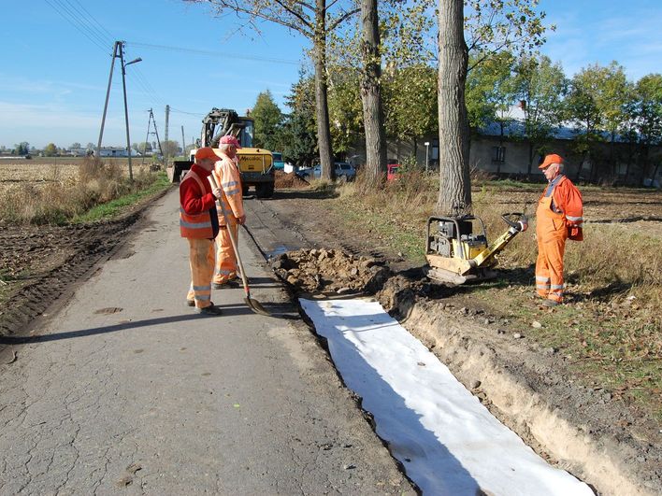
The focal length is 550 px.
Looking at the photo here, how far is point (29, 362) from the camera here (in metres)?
4.52

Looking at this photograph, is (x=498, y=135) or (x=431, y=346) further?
(x=498, y=135)

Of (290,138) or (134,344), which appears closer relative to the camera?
(134,344)

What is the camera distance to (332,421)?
3.68 m

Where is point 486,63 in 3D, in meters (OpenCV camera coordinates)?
(4.33, -5.15, 15.21)

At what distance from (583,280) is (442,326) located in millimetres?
2266

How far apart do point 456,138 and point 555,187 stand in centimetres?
461

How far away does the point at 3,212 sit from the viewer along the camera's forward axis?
1286 centimetres

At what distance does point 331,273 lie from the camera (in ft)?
28.9

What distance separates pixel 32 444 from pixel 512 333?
4.41 m

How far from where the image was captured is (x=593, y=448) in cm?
381

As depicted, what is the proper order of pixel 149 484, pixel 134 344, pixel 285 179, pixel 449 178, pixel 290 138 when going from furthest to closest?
pixel 290 138, pixel 285 179, pixel 449 178, pixel 134 344, pixel 149 484

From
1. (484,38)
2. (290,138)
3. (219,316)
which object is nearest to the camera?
(219,316)

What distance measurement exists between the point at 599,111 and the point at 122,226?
3888cm

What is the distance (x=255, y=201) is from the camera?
1896 cm

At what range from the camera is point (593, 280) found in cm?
699

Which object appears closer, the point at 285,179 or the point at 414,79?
the point at 414,79

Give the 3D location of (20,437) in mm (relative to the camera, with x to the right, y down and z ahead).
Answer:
(-1930, 1178, 3382)

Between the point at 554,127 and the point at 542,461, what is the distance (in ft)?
141

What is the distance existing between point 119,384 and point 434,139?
40486 mm

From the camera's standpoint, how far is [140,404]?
381 cm

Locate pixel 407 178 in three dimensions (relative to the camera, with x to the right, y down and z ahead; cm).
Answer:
(217, -197, 1555)

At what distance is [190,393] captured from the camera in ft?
13.2
